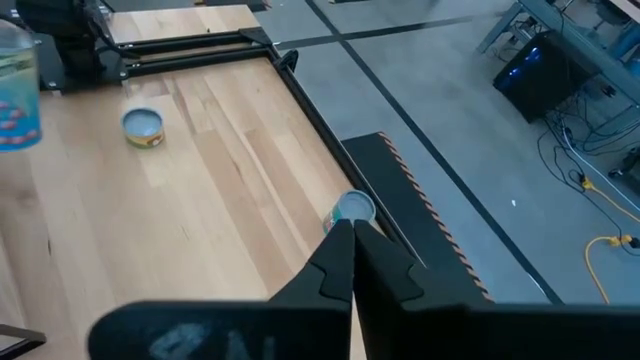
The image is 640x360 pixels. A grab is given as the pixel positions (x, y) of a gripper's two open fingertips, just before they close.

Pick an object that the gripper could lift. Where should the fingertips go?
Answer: [[117, 135], [170, 128]]

